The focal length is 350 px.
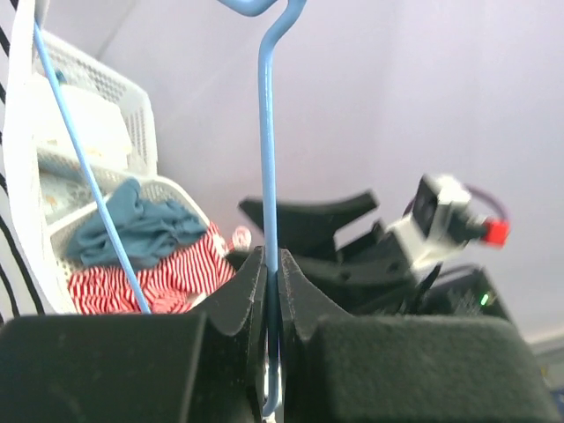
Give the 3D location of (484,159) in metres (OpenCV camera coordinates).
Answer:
(0.372, -0.097, 0.609)

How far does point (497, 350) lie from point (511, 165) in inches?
27.43

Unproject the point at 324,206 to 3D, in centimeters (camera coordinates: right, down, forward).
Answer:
(4.5, -0.7, 31.1)

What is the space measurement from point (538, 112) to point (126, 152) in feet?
2.482

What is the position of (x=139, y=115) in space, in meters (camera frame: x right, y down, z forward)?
(-0.291, -0.212, 0.738)

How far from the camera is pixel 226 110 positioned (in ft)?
2.502

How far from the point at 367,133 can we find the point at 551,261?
407 millimetres

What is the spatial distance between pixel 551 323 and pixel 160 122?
926mm

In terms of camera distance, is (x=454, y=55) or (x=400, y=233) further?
(x=454, y=55)

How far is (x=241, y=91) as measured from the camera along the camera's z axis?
2.423ft

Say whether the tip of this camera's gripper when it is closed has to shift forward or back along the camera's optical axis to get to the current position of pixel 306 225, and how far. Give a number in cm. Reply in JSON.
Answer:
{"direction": "forward", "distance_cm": 16.2}

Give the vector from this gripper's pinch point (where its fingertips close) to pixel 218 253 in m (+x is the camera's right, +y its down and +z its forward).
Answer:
(-0.114, 0.060, 0.549)

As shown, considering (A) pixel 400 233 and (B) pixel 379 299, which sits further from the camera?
(A) pixel 400 233

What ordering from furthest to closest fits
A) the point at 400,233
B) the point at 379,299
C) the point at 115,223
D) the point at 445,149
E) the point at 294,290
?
the point at 445,149 > the point at 115,223 > the point at 400,233 > the point at 379,299 > the point at 294,290

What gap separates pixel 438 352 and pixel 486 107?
0.681 m

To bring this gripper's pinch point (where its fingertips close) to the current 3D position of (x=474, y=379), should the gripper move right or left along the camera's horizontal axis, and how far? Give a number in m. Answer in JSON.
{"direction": "right", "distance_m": 0.019}

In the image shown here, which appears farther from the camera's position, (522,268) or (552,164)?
(522,268)

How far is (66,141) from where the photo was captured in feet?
1.875

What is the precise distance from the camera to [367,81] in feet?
2.101

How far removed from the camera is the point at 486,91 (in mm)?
576

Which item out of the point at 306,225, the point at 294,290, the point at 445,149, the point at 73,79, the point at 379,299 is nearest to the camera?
the point at 294,290

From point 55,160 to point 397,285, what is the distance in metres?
0.572

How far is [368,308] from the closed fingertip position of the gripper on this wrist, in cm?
11.4

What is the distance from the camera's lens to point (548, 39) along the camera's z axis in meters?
0.526

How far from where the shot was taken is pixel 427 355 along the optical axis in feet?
0.102

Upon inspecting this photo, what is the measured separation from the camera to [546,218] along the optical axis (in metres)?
0.604

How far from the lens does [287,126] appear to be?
0.719m
